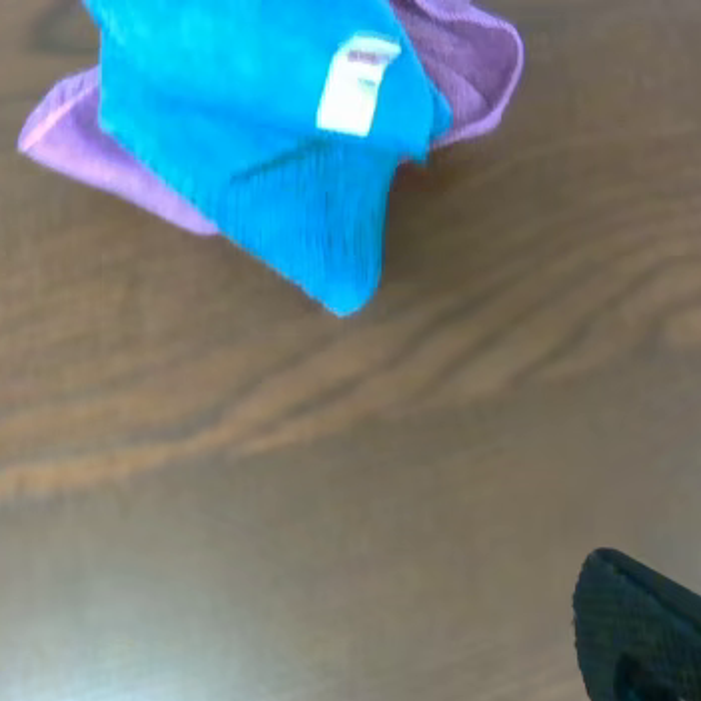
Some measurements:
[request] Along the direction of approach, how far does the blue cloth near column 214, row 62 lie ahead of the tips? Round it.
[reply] About 20 centimetres.
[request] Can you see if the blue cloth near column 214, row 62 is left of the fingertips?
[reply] Yes.
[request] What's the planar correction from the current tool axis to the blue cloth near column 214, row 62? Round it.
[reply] Left: 2 centimetres / up: 7 centimetres.
